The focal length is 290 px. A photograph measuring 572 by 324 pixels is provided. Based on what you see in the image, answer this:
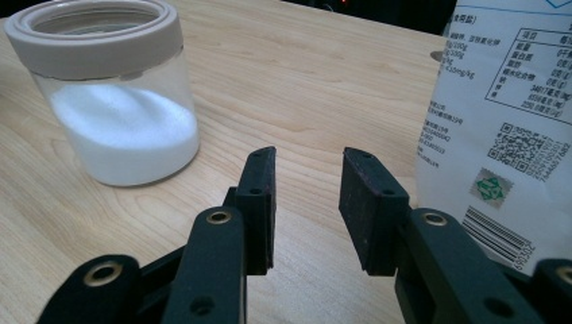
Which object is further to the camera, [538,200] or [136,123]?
[136,123]

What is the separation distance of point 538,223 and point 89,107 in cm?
19.9

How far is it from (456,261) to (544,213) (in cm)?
7.2

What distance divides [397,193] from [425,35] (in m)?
0.442

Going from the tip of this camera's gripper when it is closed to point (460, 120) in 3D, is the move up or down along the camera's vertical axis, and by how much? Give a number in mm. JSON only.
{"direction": "up", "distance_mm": 26}

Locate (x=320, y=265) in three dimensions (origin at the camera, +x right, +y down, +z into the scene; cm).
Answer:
(1.9, 5.3, 15.3)

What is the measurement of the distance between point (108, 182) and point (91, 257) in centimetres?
4.9

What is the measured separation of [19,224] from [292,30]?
1.240 ft

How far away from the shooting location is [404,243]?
0.074m

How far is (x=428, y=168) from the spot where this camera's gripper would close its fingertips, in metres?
0.067

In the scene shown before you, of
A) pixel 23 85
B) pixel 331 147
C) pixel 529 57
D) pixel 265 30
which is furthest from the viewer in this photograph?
pixel 265 30

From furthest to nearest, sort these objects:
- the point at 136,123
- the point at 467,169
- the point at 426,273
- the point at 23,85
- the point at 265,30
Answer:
the point at 265,30
the point at 23,85
the point at 136,123
the point at 467,169
the point at 426,273

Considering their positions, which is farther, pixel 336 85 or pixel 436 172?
pixel 336 85

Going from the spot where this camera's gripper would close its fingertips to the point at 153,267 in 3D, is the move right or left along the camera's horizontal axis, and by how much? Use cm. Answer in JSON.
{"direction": "left", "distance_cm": 4.0}

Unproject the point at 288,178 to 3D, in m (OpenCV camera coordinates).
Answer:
(0.002, 0.011, 0.198)

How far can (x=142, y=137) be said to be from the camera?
0.540 ft

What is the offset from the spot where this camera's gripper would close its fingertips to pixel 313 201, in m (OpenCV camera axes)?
(0.009, 0.016, 0.072)

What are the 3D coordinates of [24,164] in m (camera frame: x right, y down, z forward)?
(-0.175, 0.001, 0.196)

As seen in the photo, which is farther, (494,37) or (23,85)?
(23,85)

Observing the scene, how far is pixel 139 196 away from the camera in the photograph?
180 mm

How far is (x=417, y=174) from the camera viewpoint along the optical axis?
14.8cm

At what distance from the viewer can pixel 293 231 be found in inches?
6.59

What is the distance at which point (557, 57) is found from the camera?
96 millimetres

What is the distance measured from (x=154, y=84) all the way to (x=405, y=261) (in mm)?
142

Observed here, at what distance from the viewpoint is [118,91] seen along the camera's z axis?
0.468 feet

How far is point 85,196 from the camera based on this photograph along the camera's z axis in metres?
0.178

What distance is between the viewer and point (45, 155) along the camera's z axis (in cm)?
20.3
